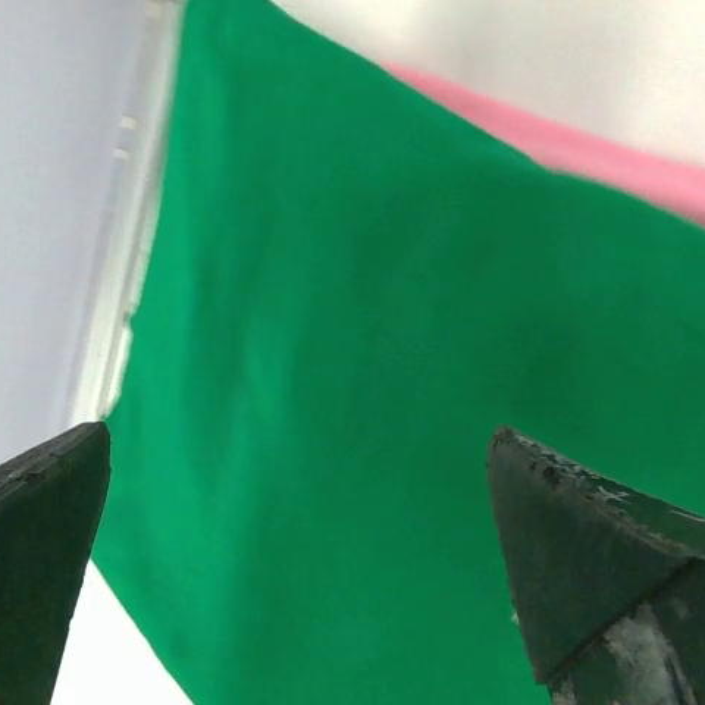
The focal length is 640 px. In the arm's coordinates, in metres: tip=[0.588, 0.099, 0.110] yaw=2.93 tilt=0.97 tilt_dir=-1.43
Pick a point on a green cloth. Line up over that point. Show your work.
Green cloth: pixel (413, 293)
Where the gripper would land: (385, 401)
Error right in the picture ~ 0.010 m
Error up in the picture ~ 0.037 m
Picture right, in the arm's axes = (cos(yaw), sin(yaw)) = (cos(2.93), sin(2.93)) = (-0.978, 0.210)
Picture up, in the arm's axes = (-sin(yaw), cos(yaw)) = (-0.210, -0.978)
Move = error right * picture right + error up * picture up = 0.010 * (-0.978, 0.210) + 0.037 * (-0.210, -0.978) = (-0.018, -0.034) m
Target = tip + move = (0.588, 0.099) + (-0.018, -0.034) = (0.570, 0.065) m
Distance to move = sqrt((-0.018)**2 + (-0.034)**2) = 0.038 m
Lined up before the move (within 0.02 m)? 0.038 >= 0.02, so no
